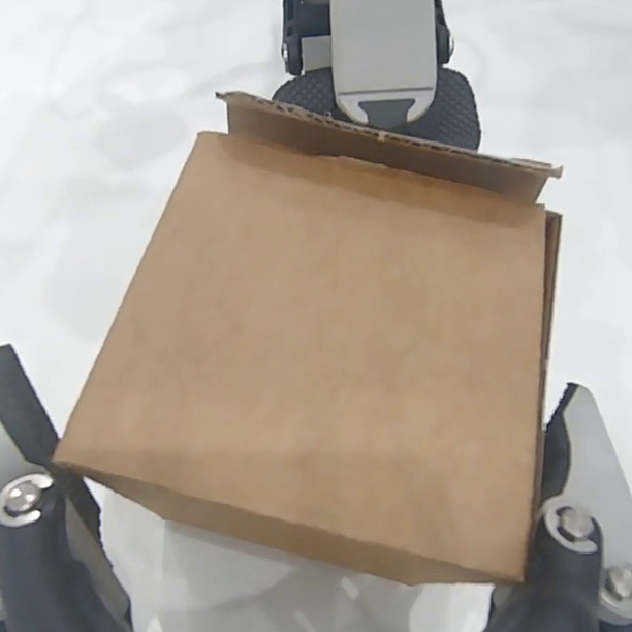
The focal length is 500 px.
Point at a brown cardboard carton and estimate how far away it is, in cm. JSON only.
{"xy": [328, 366], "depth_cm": 9.4}
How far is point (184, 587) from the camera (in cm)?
14.6
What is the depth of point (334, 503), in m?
0.082
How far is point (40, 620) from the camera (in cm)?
6.6
